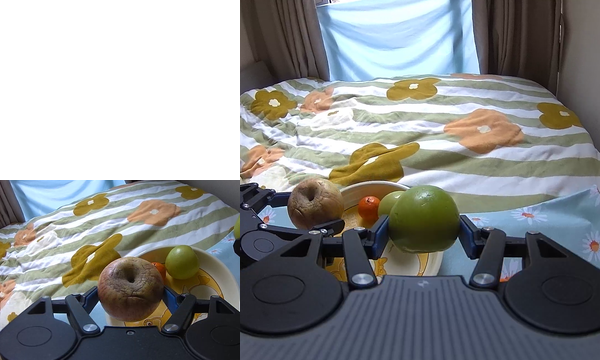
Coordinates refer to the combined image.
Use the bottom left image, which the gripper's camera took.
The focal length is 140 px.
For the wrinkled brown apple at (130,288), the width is 6.2 cm.
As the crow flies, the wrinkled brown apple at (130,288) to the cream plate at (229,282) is 16.4 cm.
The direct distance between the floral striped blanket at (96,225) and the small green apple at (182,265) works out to 61.5 cm.
